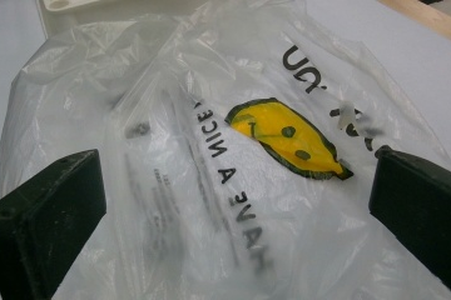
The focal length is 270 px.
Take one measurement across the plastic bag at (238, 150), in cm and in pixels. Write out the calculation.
Actual size ~ 24.8 cm
Edge pixels: (1, 150), (442, 150)
Size in the image = 442 - 1 = 441 px
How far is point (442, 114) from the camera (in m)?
0.237
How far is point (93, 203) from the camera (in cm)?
8.3
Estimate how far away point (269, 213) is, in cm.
18.6
